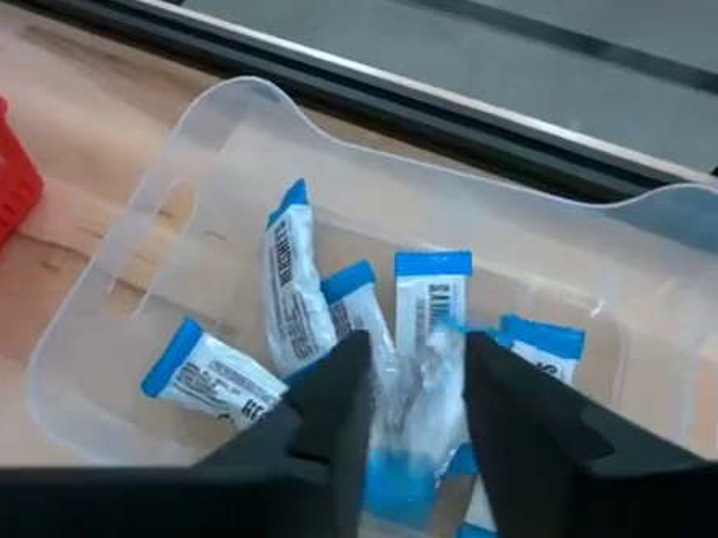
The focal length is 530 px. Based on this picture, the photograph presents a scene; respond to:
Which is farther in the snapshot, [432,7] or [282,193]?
[432,7]

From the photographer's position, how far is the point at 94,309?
253 millimetres

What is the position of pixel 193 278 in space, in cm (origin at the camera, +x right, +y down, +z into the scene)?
(-7.9, 0.5, 25.5)

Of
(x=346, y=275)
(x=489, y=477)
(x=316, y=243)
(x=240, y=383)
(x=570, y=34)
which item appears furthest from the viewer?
(x=570, y=34)

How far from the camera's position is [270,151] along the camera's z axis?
0.933 ft

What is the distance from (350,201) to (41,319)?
0.157 m

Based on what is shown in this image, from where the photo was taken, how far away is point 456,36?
1499 millimetres

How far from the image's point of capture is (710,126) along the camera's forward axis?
130.9 centimetres

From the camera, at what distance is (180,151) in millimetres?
289

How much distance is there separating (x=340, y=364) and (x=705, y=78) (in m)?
1.672

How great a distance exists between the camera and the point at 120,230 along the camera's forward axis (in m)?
0.269

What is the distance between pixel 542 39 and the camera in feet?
4.818

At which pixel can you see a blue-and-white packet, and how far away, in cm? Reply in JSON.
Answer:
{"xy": [418, 411], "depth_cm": 19.5}

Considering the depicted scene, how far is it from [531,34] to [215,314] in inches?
59.78

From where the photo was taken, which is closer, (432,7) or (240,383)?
(240,383)

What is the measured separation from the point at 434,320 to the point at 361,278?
0.115 ft

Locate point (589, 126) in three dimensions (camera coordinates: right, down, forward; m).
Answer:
(0.593, -0.366, 1.335)

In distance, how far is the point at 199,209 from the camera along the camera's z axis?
272 mm
